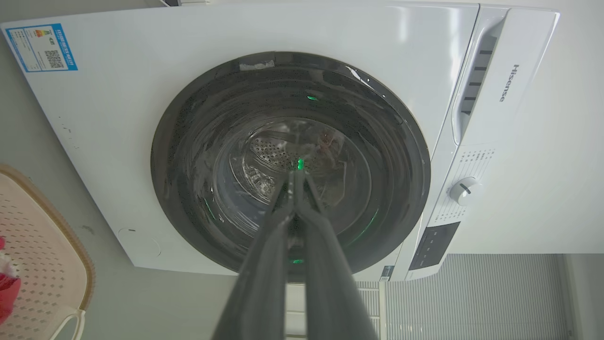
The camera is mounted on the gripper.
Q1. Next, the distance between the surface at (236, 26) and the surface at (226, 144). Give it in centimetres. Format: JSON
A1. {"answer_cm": 19.2}

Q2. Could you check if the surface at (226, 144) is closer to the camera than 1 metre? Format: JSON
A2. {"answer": true}

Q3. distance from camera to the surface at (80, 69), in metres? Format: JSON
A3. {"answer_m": 0.369}

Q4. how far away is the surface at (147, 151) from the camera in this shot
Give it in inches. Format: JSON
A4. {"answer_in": 17.4}

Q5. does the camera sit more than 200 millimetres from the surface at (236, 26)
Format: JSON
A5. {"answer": true}

